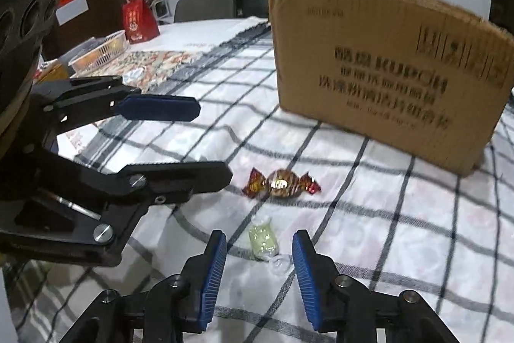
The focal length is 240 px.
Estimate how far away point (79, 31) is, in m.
1.42
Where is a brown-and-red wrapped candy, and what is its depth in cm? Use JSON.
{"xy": [281, 184], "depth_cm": 19.0}
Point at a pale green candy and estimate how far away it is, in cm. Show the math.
Position in the image: (264, 243)
Edges: (250, 246), (277, 236)
Apparent size = √((277 − 250)² + (246 − 236)²) = 29 px
Physical size ≈ 2.1 cm
Depth = focal length × physical size / apparent size = 240 × 2.1 / 29 = 17.4 cm
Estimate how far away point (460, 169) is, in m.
0.17
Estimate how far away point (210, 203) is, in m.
0.20
